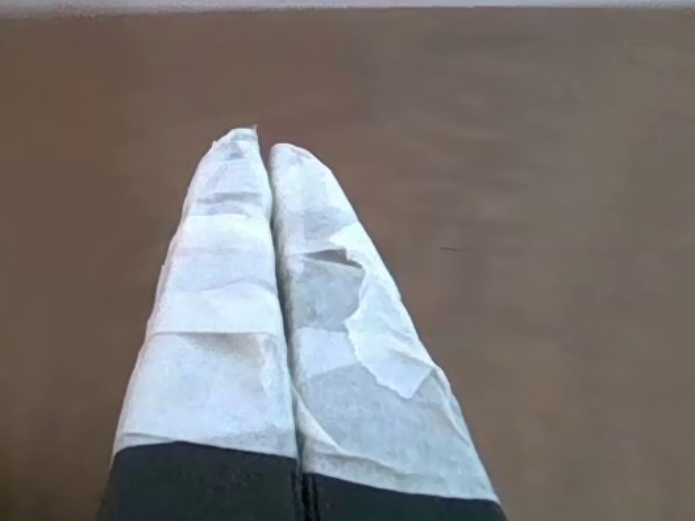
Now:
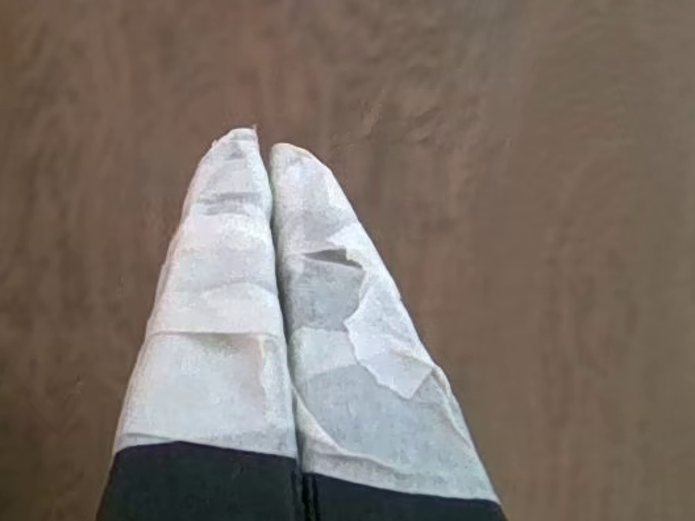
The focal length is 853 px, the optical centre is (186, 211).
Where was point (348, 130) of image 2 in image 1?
[428, 240]
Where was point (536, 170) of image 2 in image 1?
[618, 267]
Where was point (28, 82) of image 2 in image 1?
[131, 220]
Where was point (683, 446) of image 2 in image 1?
out of view
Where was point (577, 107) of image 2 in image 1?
[652, 204]
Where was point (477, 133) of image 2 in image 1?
[555, 236]
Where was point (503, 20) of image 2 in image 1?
[569, 128]
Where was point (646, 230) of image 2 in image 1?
out of view
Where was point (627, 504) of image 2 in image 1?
out of view
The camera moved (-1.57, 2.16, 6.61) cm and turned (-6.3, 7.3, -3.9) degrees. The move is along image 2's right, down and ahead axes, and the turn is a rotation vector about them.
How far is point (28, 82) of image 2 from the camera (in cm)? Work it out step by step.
Match in image 1: (131, 220)
Lens distortion: small
With the camera's turn undone = (131, 220) rotated by (6.3, -7.3, 3.9) degrees = (22, 118)
Disparity in y = 118 - 82 = 36 px
Pixels from centre = 118 - 211 = -93 px
Depth = (focal length * move down - pixels from centre * move ahead) / disparity = (853 * 2.16 - (-93) * 6.61) / 36 = (1842.48 - (-614.73)) / 36 = 2457.21 / 36 = 68.3 cm
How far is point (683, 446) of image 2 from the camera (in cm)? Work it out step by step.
Match in image 1: out of view, so can't triangulate
Depth by eye ≈ 70.2 cm
